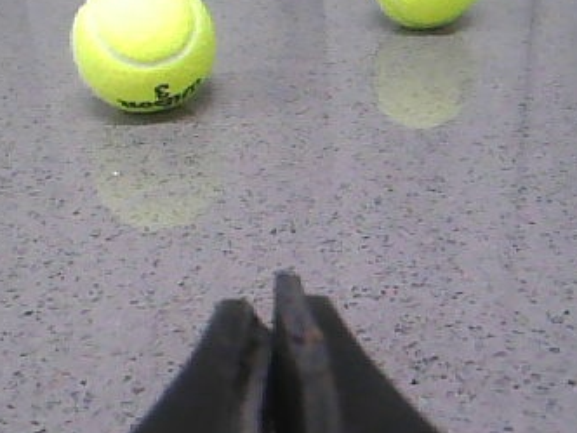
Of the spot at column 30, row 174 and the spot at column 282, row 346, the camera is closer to the spot at column 282, row 346.
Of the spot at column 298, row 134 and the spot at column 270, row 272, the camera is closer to the spot at column 270, row 272.
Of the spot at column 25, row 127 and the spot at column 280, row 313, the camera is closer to the spot at column 280, row 313.
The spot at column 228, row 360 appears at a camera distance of 0.10 meters.
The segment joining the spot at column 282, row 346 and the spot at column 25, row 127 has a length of 0.35 meters.
